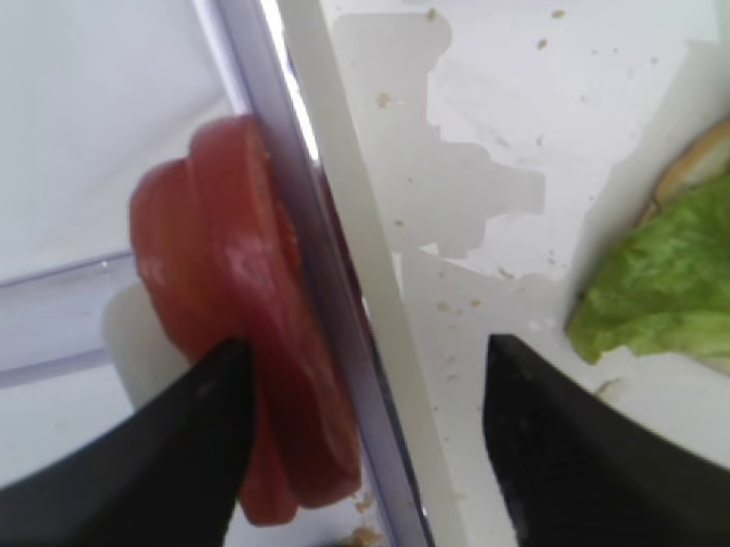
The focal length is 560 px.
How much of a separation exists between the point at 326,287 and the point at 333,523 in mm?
98

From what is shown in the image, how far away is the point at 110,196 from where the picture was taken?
0.547 ft

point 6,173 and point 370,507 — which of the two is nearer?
point 6,173

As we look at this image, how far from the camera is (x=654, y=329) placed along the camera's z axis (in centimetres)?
14.7

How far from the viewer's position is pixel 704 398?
0.180 metres

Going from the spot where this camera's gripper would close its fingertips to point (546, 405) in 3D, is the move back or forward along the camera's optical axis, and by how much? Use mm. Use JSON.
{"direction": "back", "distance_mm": 35}

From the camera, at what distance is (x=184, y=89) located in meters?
0.156

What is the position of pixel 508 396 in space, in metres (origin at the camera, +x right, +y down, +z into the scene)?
(0.025, 0.026, 0.097)

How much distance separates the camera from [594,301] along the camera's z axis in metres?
0.160

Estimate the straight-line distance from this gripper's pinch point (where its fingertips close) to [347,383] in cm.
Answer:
6.5

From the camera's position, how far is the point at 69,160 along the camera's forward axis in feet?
0.537

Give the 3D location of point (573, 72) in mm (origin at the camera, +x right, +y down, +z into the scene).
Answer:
(55, -47, 150)

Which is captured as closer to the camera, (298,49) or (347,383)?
(298,49)

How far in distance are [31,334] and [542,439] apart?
0.552ft

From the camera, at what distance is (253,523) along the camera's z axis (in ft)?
0.438

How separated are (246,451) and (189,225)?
0.045 meters

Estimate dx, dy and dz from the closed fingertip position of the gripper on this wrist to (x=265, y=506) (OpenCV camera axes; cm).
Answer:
(-2.4, 3.2, 0.9)

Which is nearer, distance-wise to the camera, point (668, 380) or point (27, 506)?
point (27, 506)

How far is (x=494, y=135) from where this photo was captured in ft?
0.513

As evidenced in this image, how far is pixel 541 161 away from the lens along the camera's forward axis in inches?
6.23

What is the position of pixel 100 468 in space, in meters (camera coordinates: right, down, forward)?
(-0.033, 0.028, 0.070)

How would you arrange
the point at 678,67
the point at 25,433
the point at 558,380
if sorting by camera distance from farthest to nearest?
the point at 25,433, the point at 678,67, the point at 558,380

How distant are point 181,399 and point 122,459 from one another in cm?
1.8

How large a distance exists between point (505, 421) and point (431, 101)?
0.090m

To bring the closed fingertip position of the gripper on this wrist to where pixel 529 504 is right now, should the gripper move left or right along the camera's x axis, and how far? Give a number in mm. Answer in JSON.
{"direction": "right", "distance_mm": 25}

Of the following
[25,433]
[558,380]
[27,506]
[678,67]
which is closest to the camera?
[27,506]

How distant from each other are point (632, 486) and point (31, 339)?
18.4 centimetres
